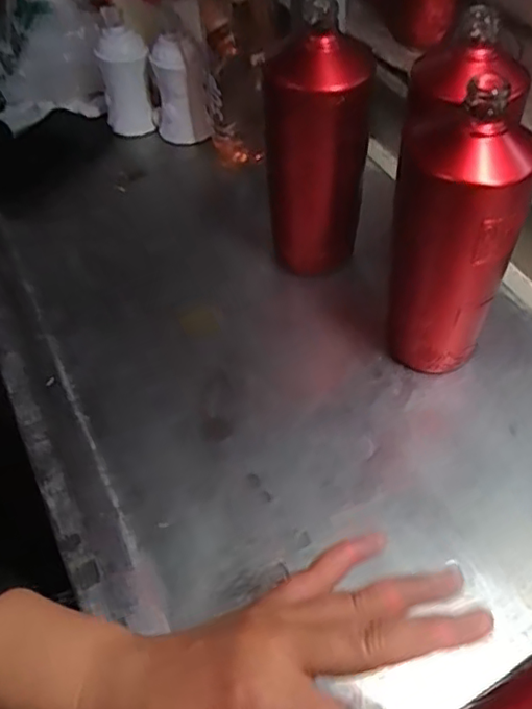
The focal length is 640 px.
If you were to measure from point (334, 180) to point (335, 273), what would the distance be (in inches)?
3.55

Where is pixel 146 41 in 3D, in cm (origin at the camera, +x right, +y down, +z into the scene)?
(-13.2, -34.9, 73.7)

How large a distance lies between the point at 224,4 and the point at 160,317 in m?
0.325

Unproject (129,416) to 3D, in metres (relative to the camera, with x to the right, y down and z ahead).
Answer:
(-0.104, 0.048, 0.492)

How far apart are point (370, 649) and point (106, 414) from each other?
0.311m

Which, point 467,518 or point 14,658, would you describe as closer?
point 14,658

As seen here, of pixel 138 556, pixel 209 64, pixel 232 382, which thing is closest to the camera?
pixel 138 556

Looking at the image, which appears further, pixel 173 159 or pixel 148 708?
pixel 173 159

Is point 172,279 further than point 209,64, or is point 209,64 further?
point 209,64

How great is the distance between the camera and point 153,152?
75.5 cm

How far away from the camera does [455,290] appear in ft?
1.414

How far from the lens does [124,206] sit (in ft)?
2.231

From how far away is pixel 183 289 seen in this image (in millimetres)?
566

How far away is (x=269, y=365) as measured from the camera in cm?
51.2

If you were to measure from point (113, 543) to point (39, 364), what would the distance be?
6.93 inches

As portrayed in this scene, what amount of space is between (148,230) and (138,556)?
0.359 meters

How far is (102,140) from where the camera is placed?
768 mm

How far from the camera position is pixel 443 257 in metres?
0.423

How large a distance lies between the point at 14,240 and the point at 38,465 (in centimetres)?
28.7

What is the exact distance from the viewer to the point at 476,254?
405 mm

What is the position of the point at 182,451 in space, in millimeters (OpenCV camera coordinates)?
(-60, 71, 460)

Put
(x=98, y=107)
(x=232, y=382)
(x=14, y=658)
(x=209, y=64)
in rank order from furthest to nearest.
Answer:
(x=98, y=107) → (x=209, y=64) → (x=232, y=382) → (x=14, y=658)

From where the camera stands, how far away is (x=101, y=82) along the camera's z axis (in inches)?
29.90
